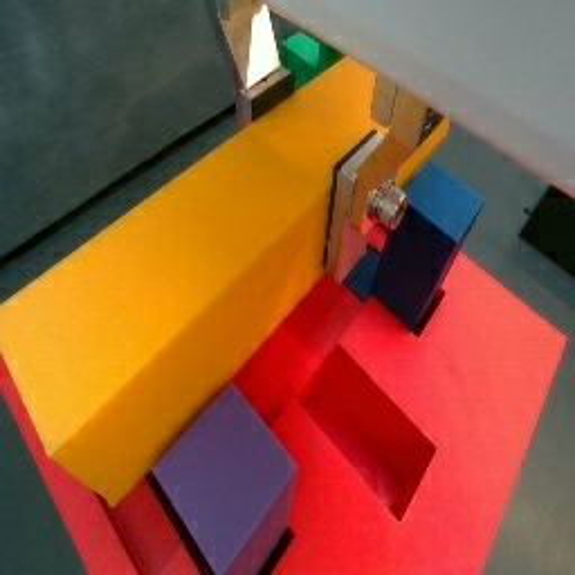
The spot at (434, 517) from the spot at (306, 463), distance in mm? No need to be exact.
58 mm
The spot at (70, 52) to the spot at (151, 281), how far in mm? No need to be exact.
269 mm
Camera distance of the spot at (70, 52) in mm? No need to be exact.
278 mm
